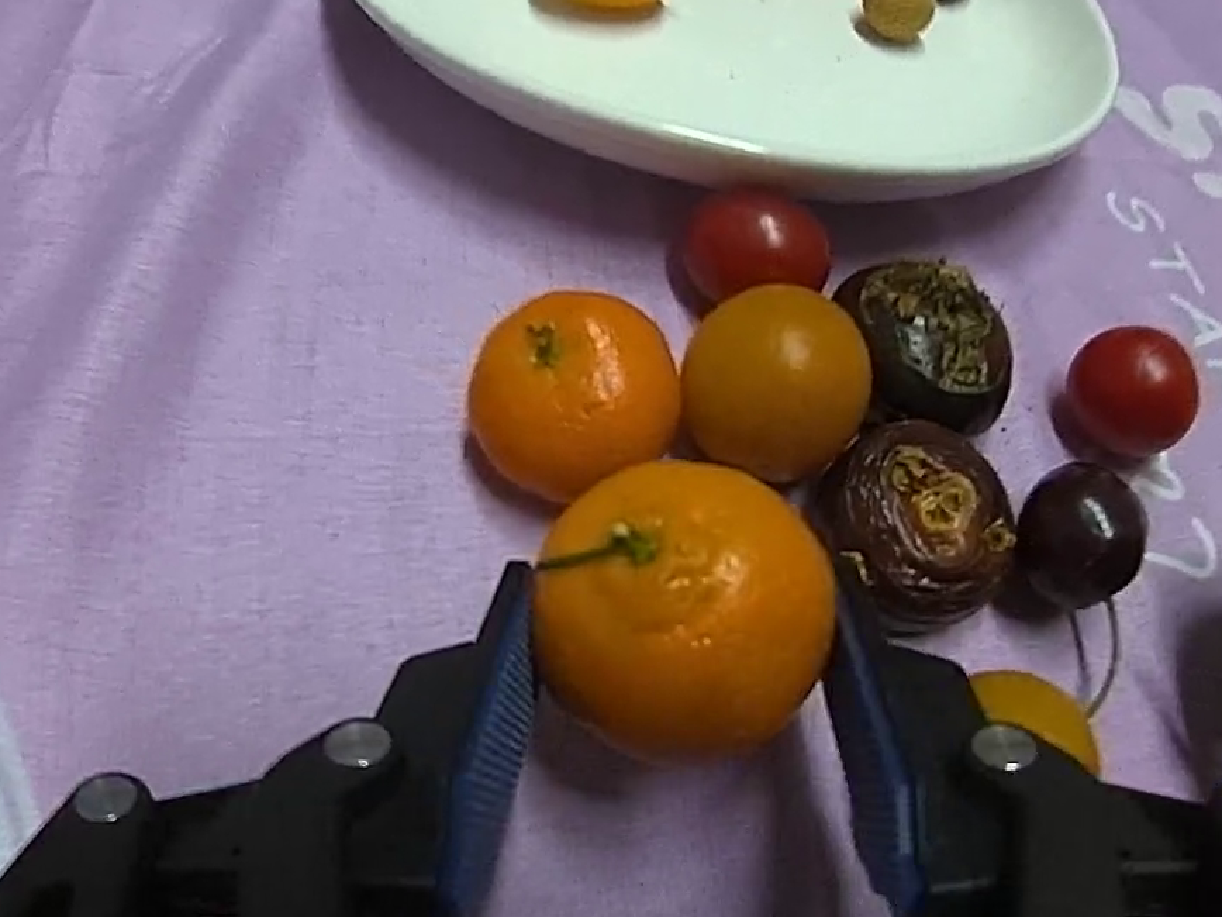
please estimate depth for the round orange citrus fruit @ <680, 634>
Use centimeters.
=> 9.5 centimeters
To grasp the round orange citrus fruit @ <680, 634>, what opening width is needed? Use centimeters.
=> 3.7 centimeters
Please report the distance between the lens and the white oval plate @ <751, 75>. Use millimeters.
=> 239 millimeters
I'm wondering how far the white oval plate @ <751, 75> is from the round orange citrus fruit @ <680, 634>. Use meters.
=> 0.185 meters
